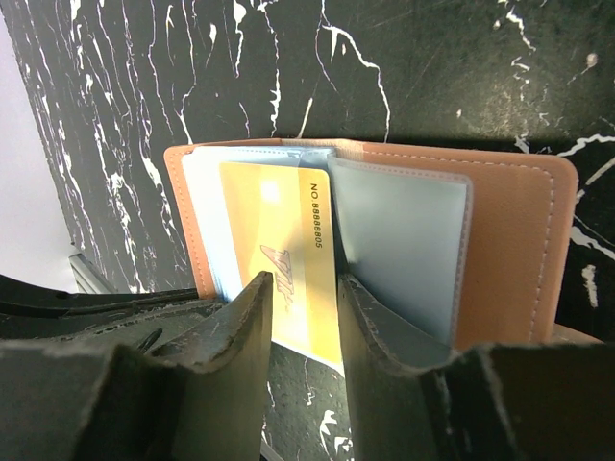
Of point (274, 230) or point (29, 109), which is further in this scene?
point (29, 109)

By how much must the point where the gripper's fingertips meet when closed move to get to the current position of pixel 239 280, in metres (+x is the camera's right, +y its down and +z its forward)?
(-0.032, 0.002, 0.028)

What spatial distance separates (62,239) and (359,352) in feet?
1.941

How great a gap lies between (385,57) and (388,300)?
0.077 meters

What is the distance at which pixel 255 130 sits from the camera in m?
0.165

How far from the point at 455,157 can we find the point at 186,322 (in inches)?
5.46

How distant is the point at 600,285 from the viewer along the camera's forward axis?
0.298 feet

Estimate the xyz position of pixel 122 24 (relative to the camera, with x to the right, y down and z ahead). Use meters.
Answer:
(-0.112, -0.124, 0.220)

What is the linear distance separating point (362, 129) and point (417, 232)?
0.132 ft

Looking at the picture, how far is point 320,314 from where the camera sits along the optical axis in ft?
0.504

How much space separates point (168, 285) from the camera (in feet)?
1.000

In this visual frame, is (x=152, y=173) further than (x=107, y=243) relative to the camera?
No

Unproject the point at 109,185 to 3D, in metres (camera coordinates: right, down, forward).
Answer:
(-0.181, -0.044, 0.334)

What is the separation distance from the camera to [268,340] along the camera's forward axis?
0.403 feet

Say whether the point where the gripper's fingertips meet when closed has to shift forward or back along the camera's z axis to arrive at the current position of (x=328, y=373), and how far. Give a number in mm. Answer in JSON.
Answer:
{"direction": "forward", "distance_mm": 35}

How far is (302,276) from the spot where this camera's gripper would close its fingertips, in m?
0.004

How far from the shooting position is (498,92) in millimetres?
93

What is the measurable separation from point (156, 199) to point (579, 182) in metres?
0.250

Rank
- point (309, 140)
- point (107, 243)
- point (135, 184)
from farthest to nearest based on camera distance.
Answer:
1. point (107, 243)
2. point (135, 184)
3. point (309, 140)

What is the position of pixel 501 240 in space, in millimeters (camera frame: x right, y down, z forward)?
(50, 2, 98)

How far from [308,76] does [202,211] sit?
77mm

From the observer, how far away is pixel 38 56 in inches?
14.22

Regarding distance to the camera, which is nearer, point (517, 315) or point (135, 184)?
point (517, 315)

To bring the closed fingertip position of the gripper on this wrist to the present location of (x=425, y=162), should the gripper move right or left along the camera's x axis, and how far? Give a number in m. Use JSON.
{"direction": "right", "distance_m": 0.033}

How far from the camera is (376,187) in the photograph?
115 mm

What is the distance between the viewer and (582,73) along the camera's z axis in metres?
0.080

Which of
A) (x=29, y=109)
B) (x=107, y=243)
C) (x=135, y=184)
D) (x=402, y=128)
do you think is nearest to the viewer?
(x=402, y=128)
